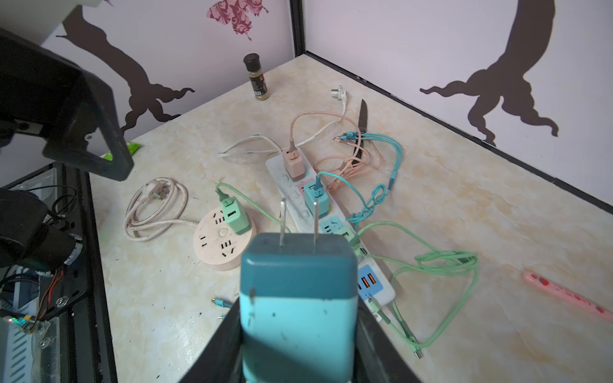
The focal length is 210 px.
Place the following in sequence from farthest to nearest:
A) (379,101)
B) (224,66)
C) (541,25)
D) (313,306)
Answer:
(224,66) → (379,101) → (541,25) → (313,306)

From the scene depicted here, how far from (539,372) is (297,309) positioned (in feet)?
1.21

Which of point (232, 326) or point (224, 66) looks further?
point (224, 66)

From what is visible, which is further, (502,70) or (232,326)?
(502,70)

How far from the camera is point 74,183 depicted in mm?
497

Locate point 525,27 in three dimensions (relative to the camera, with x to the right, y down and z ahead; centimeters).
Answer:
(37.2, -23.8, 34.9)

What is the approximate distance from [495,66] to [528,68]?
0.153 ft

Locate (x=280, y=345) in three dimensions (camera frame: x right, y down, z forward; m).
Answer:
(-0.006, 0.052, 0.074)

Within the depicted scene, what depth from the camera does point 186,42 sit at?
596 millimetres

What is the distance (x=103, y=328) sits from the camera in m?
0.32

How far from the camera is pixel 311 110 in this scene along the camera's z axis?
0.56 metres

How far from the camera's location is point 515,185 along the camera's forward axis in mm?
384

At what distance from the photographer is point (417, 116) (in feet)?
1.68

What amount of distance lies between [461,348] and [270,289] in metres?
0.33

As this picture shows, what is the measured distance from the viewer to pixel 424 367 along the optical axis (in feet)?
0.86

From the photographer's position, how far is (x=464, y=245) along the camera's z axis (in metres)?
0.34

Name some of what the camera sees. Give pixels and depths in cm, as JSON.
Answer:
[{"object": "teal plug", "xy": [298, 282], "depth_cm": 7.2}, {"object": "strip", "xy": [291, 195], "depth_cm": 38.5}]

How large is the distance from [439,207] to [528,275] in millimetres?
132
